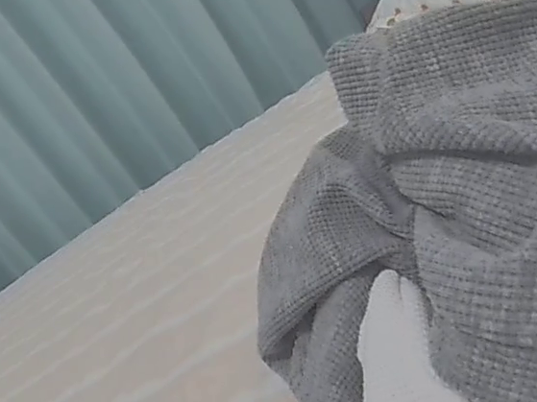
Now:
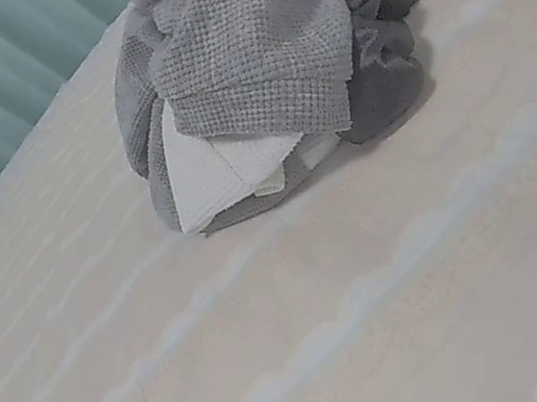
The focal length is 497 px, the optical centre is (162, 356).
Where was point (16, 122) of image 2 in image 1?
[77, 213]
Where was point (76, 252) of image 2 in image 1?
out of view
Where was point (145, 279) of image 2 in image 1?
out of view
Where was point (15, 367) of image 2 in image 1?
out of view
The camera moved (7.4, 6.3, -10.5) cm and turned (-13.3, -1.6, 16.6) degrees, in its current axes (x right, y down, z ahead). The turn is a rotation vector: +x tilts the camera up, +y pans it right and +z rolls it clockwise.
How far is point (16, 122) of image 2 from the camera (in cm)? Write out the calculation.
In image 1: (77, 213)
Lens distortion: too large to triangulate
Depth ≈ 127.5 cm
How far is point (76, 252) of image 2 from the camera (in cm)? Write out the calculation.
In image 1: out of view, so can't triangulate
Depth ≈ 44.4 cm
